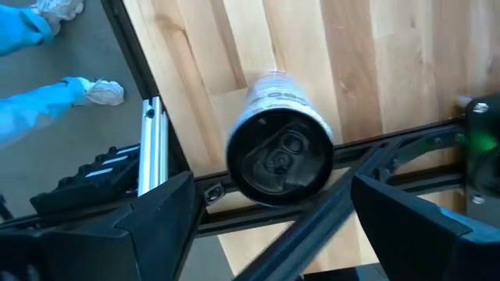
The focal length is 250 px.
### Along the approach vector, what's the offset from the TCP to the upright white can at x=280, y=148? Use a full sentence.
In the gripper's forward direction, the gap from the tips to the upright white can at x=280, y=148 measures 20 mm.

